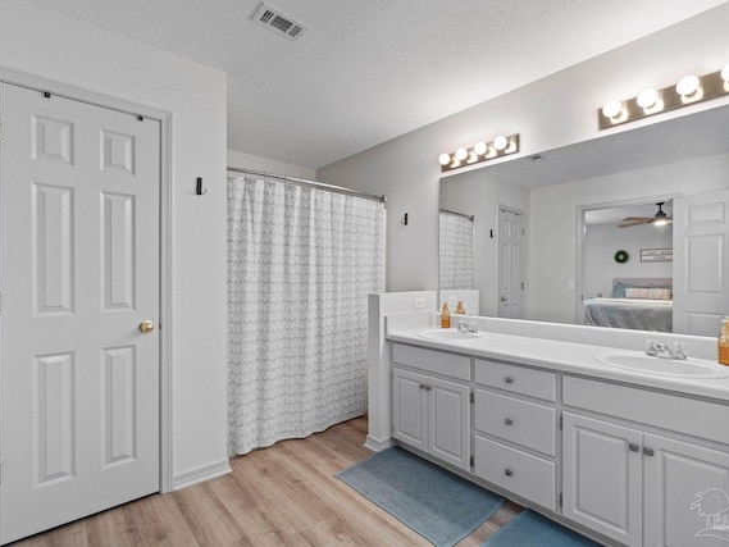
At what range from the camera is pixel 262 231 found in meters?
2.80

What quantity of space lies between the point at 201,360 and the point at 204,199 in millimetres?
957

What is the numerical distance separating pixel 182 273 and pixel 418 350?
1.48m

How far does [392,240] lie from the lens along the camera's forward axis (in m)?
3.51

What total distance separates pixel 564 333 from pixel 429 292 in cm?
100

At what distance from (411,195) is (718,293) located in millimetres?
2110

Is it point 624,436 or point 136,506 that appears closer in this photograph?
point 624,436

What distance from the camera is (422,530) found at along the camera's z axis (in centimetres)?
187

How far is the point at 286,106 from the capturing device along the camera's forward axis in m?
2.87

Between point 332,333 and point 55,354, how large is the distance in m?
1.74

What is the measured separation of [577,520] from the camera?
1.73 m

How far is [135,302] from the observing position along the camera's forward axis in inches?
84.1

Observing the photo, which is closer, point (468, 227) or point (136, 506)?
point (136, 506)

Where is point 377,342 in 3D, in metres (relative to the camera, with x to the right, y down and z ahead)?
(0.09, 0.47, 2.69)

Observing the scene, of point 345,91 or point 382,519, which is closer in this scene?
point 382,519

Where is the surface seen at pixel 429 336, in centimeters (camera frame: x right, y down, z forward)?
(43, 41, 256)

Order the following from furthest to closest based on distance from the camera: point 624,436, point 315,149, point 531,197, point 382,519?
point 315,149
point 531,197
point 382,519
point 624,436

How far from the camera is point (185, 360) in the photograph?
2290 millimetres

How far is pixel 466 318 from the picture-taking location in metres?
2.82

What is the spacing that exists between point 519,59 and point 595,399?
186cm

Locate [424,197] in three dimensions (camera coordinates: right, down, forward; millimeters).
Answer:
(495, -617, 3191)

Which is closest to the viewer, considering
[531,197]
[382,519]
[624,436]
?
[624,436]

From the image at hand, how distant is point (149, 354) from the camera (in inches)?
85.6
